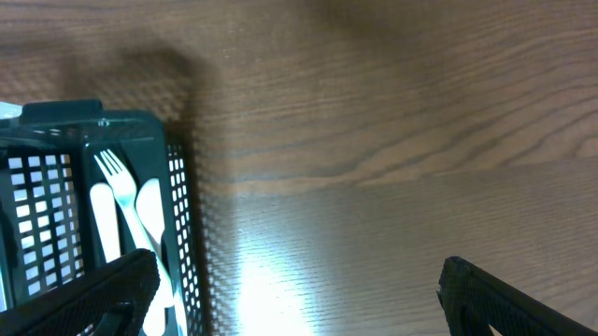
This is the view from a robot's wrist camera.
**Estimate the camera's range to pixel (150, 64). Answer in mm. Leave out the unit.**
290

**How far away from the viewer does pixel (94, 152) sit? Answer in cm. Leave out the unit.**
28.7

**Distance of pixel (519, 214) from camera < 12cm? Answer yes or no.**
no

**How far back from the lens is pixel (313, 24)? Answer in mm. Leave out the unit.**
289

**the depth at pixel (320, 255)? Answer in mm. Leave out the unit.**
307

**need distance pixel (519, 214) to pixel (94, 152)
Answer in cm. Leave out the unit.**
42.4

